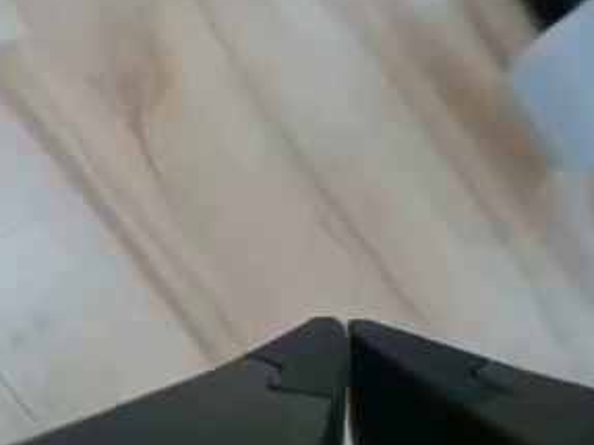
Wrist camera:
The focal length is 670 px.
dist the surface at [396, 292] to the surface at [46, 63]?
Answer: 14 cm.
Is the surface at [40, 108] less than 9 cm from the camera? Reply YES or NO.
Answer: NO.
Find the distance between the surface at [46, 63] and the camera.
Answer: 20 cm.
How far does the camera sit from the surface at [19, 129]?
Answer: 19 cm.
